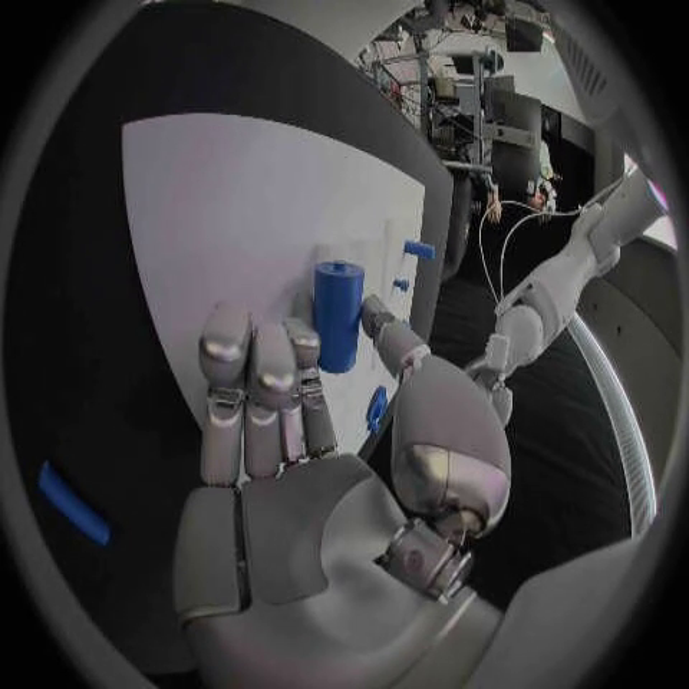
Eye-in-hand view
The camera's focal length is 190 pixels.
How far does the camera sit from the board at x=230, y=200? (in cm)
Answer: about 7.9 centimeters
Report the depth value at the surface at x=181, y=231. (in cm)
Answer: about 6.5 centimeters
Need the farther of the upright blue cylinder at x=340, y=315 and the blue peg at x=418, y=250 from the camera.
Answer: the blue peg
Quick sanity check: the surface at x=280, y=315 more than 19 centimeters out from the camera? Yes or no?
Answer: no
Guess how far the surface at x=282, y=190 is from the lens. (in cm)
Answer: about 9.9 centimeters
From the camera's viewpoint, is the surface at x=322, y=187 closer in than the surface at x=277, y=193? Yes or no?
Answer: no
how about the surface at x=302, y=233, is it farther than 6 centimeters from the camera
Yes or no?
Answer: yes
